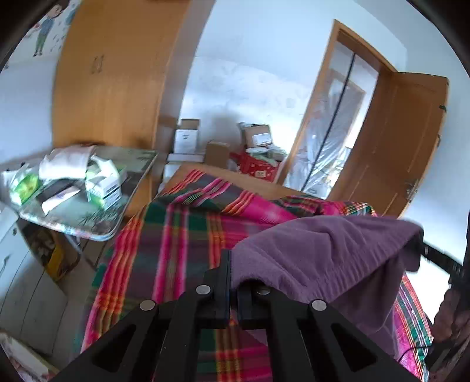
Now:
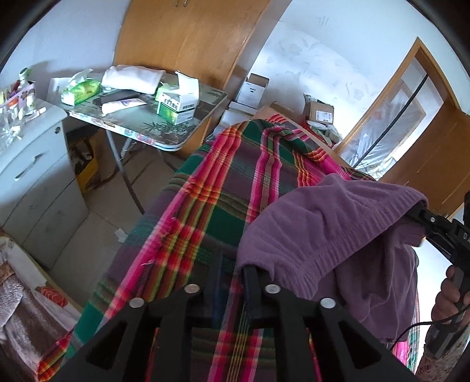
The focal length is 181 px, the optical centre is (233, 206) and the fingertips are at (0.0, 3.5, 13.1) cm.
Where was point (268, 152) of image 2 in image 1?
[172, 231]
